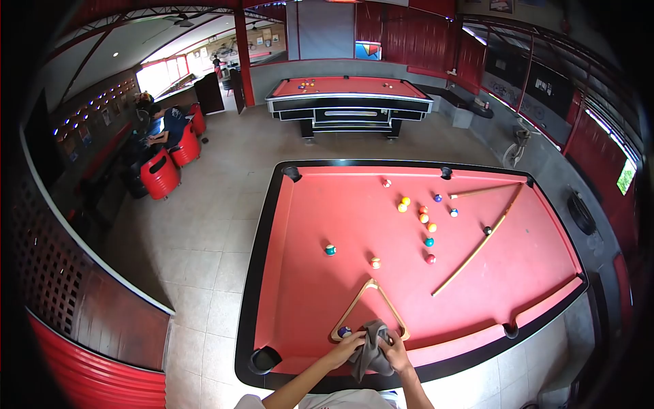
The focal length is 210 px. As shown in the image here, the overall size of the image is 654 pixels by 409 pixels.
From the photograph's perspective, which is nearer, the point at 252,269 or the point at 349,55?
the point at 252,269

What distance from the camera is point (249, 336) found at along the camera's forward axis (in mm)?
593

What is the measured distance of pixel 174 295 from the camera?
1.353 metres

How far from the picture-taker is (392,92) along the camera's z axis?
2.219m

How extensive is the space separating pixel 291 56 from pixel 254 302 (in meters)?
4.239

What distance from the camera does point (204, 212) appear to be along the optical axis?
2013mm

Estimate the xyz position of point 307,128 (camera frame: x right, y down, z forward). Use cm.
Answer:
(-28.3, -99.5, 250.0)

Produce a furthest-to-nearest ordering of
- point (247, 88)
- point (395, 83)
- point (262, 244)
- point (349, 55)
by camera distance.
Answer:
point (247, 88) > point (349, 55) > point (395, 83) > point (262, 244)

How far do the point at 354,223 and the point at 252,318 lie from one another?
609mm

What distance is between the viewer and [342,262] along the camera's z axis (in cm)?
84.7

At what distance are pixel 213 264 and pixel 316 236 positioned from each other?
1235 millimetres

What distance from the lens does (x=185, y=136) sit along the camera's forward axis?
2.346 meters

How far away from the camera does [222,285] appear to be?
1.484 meters

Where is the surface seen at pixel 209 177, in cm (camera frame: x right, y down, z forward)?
(-156.8, -38.5, 237.2)

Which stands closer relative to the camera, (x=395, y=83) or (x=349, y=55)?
(x=395, y=83)

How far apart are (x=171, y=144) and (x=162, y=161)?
1.281ft

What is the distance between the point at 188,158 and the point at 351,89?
8.292ft

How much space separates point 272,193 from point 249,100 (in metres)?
3.666

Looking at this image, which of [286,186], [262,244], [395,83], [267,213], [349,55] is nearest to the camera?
[262,244]

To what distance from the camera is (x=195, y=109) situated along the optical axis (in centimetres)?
285.9

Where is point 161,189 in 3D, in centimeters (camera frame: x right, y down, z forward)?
(-212.6, -22.7, 200.9)

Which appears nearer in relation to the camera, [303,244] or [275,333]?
[275,333]

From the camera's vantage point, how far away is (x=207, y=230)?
1838mm
